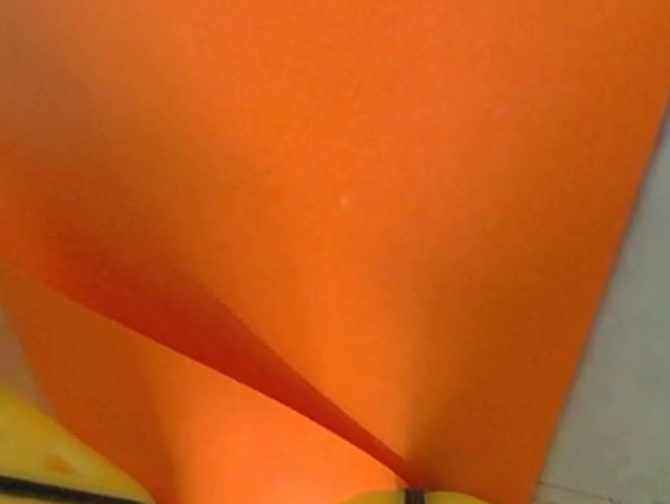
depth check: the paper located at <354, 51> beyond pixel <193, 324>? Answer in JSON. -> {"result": false}
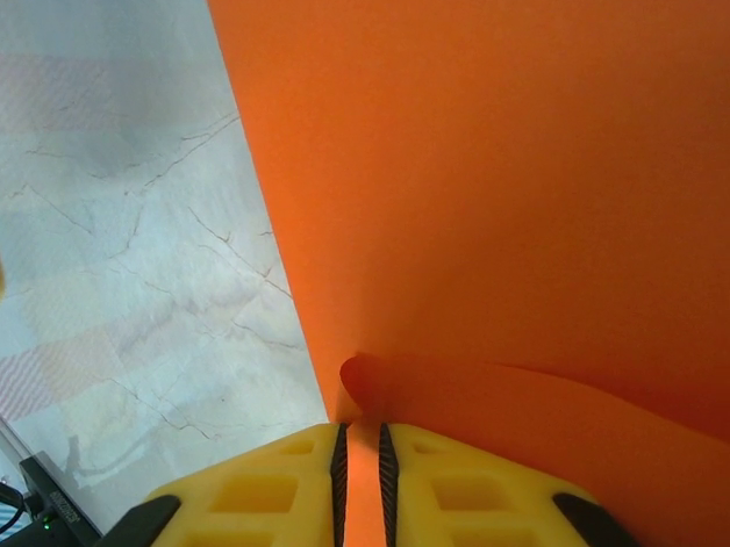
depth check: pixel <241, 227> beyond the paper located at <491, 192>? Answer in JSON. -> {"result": true}
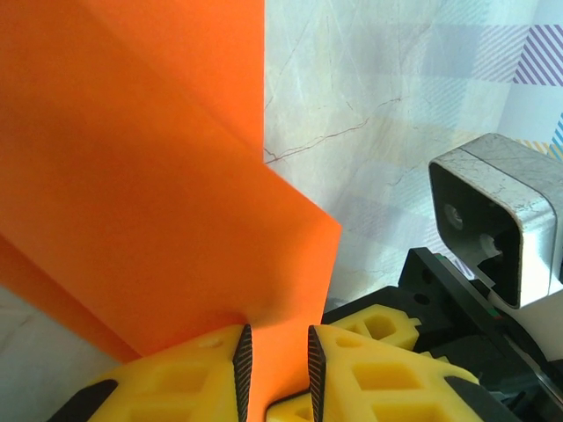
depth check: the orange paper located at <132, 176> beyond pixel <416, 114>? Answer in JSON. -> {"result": false}
